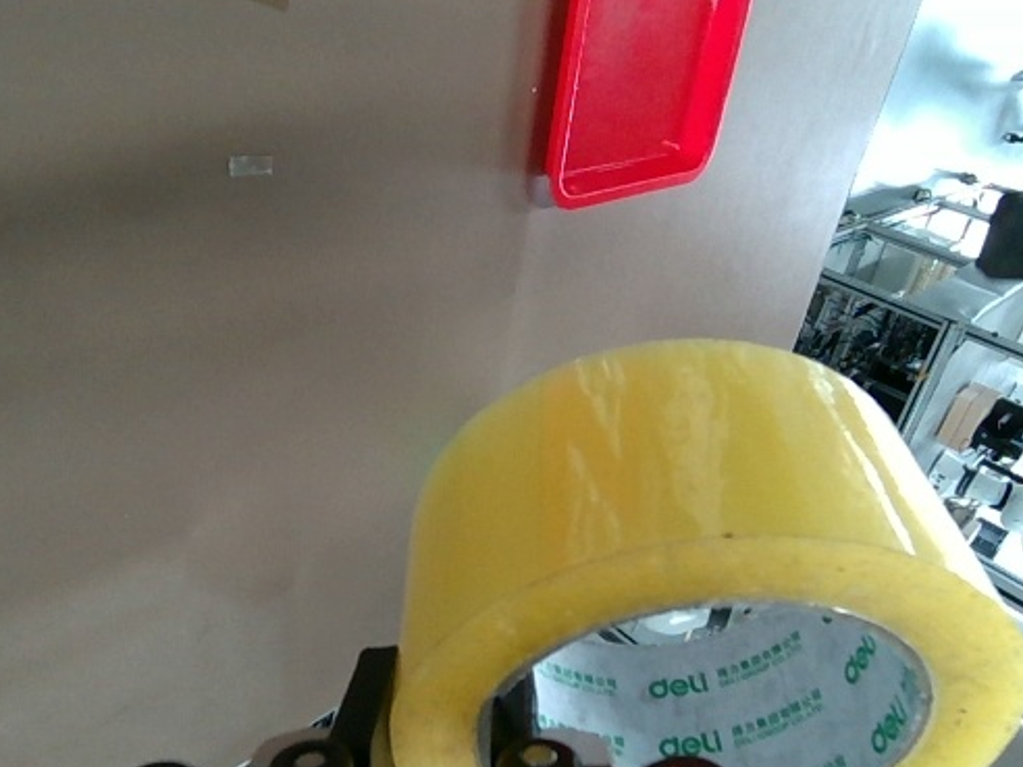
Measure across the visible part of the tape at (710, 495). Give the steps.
Actual size ≈ 9.4 cm
Edge pixels: (407, 594), (992, 591)
Size in pixels = √((992 - 407)² + (594 - 591)²) = 585 px
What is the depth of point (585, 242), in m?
0.874
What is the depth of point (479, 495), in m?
0.141
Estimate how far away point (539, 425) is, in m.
0.143
